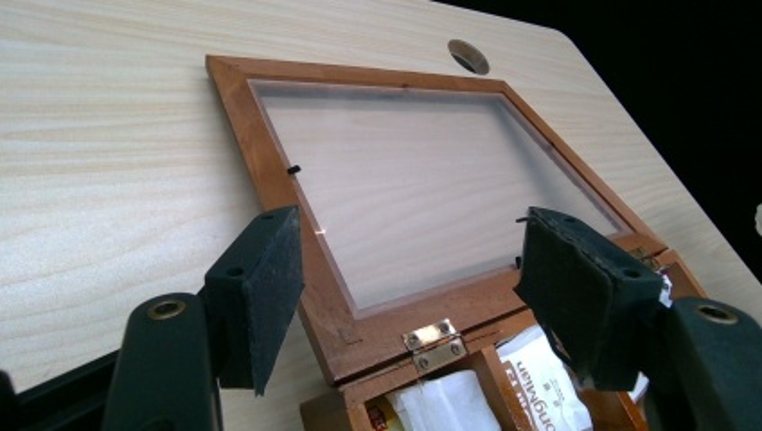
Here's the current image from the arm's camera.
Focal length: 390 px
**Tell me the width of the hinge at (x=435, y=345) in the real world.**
approximately 0.016m

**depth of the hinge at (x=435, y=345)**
approximately 0.149m

